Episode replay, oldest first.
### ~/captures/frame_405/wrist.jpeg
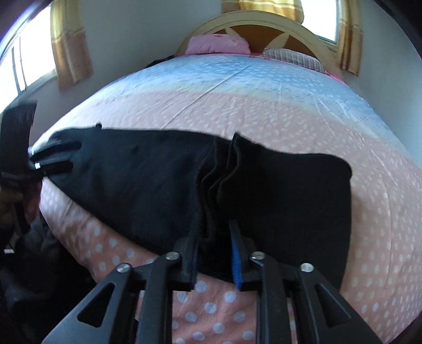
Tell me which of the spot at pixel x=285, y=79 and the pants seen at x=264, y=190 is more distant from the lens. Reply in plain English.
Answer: Between the spot at pixel x=285, y=79 and the pants seen at x=264, y=190, the object deeper in the scene is the spot at pixel x=285, y=79.
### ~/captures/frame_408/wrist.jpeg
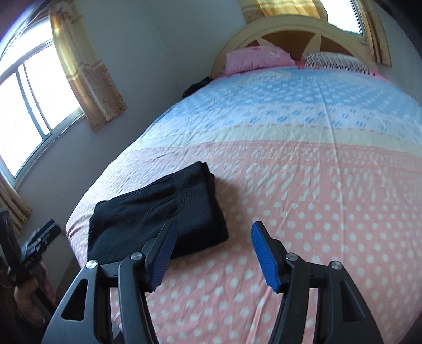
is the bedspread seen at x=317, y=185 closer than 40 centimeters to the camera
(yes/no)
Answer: yes
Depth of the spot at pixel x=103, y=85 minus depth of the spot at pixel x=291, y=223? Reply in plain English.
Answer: The camera's distance to the spot at pixel x=103, y=85 is greater than its distance to the spot at pixel x=291, y=223 by 77.4 centimeters.
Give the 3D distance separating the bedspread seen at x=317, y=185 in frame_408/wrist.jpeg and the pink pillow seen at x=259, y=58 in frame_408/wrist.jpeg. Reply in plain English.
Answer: The Euclidean distance from the bedspread seen at x=317, y=185 in frame_408/wrist.jpeg to the pink pillow seen at x=259, y=58 in frame_408/wrist.jpeg measures 123.5 centimeters.
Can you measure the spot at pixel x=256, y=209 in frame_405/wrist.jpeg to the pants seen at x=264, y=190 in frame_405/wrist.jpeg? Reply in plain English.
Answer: The distance separating the spot at pixel x=256, y=209 in frame_405/wrist.jpeg and the pants seen at x=264, y=190 in frame_405/wrist.jpeg is roughly 2.0 centimeters.
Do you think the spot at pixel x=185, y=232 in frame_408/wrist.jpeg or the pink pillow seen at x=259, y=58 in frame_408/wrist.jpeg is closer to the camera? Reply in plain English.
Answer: Out of the spot at pixel x=185, y=232 in frame_408/wrist.jpeg and the pink pillow seen at x=259, y=58 in frame_408/wrist.jpeg, closest to the camera is the spot at pixel x=185, y=232 in frame_408/wrist.jpeg.
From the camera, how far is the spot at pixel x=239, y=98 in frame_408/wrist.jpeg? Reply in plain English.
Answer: Seen from the camera, the spot at pixel x=239, y=98 in frame_408/wrist.jpeg lies at a depth of 59.4 centimeters.
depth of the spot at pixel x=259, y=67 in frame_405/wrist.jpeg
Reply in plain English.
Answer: The estimated depth of the spot at pixel x=259, y=67 in frame_405/wrist.jpeg from the camera is 65.8 centimeters.
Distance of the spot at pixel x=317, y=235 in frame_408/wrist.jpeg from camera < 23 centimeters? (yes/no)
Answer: yes
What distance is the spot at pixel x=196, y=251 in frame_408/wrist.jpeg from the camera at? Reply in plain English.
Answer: The spot at pixel x=196, y=251 in frame_408/wrist.jpeg sits 20.4 centimeters from the camera.
